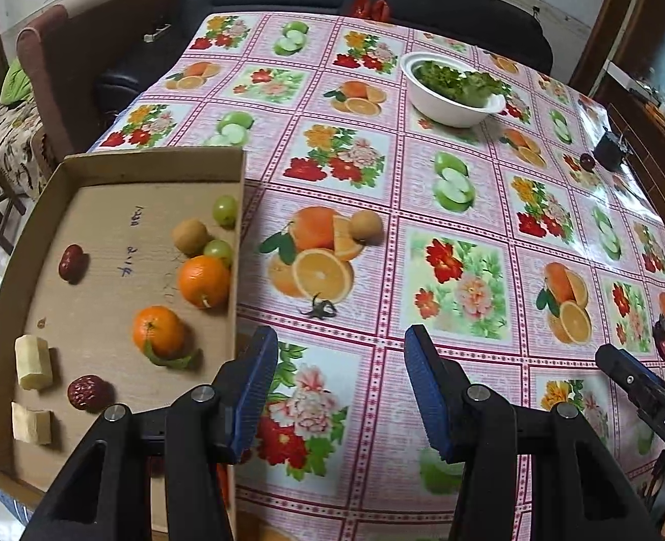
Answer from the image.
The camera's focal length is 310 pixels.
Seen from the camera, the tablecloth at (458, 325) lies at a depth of 9 in.
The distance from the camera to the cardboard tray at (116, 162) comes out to 9 in.
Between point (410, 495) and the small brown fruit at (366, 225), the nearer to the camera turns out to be point (410, 495).
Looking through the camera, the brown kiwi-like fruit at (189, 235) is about 8 in away.
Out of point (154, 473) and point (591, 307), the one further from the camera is point (591, 307).
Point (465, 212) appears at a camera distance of 11 in.
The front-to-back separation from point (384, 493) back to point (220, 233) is 3 in.
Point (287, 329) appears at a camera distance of 8 in.
